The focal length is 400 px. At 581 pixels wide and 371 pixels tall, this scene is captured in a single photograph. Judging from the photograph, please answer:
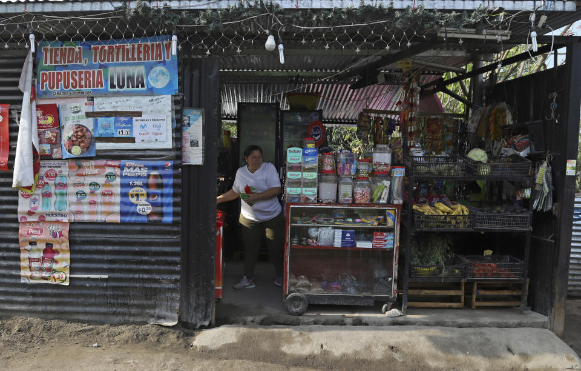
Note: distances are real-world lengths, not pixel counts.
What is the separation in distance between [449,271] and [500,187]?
1573 millimetres

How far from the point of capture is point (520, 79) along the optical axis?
520 cm

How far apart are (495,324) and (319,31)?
3.76 metres

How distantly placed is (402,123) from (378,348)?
365 centimetres

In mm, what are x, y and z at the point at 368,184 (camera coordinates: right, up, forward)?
(903, 11, 4695)

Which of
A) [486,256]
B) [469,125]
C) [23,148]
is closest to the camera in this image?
[23,148]

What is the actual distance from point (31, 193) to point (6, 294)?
3.90 ft

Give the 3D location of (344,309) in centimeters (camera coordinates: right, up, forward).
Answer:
(64, -148, 484)

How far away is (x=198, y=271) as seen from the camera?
14.4 ft

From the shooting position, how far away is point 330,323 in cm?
456

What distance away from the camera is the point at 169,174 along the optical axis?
4289mm

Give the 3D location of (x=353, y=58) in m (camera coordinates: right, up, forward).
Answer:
(1.02, 2.04, 6.50)

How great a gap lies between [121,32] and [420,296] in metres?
4.70

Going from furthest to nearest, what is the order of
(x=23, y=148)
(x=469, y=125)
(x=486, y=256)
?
(x=469, y=125) → (x=486, y=256) → (x=23, y=148)

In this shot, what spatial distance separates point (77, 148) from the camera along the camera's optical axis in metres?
4.32

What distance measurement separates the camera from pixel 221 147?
8.05m

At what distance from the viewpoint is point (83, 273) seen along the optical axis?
4.44 m

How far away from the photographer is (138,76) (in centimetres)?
425

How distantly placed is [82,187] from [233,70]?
3.99 meters

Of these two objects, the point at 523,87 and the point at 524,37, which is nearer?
the point at 524,37

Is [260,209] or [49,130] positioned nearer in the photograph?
[49,130]

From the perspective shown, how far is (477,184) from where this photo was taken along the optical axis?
570 centimetres

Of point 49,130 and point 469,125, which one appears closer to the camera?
point 49,130
